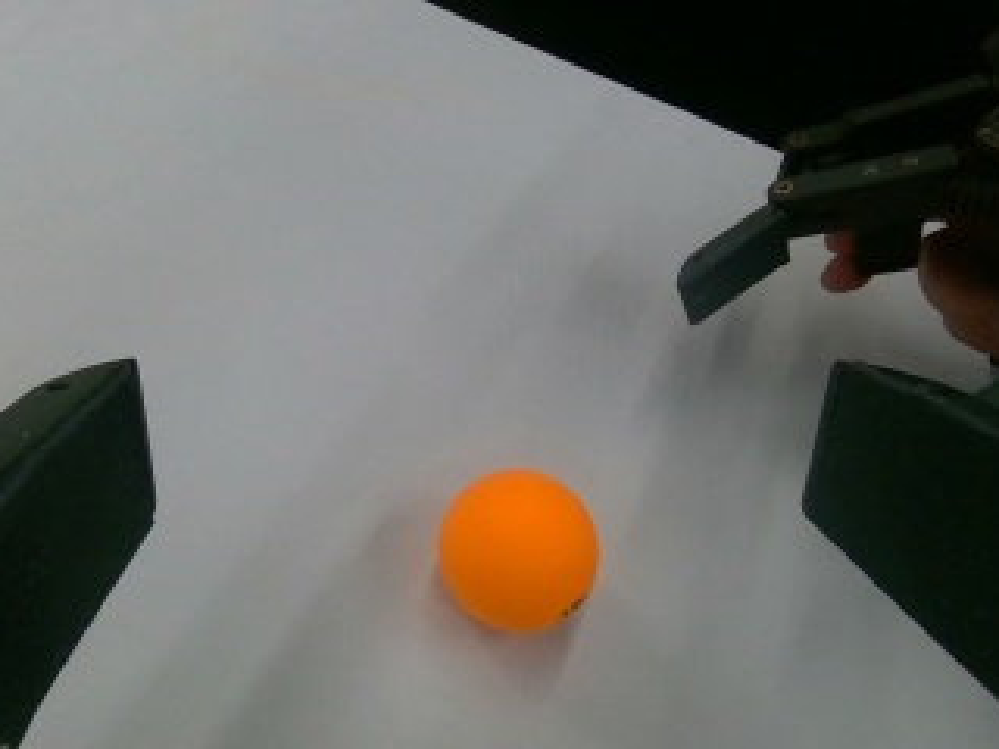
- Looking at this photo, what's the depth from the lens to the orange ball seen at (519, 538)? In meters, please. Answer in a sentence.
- Along the camera's viewing axis, the orange ball seen at (519, 538) is 0.158 m out.
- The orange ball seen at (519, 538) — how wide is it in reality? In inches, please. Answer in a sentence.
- From the image, the width of the orange ball seen at (519, 538) is estimated at 1.5 in.
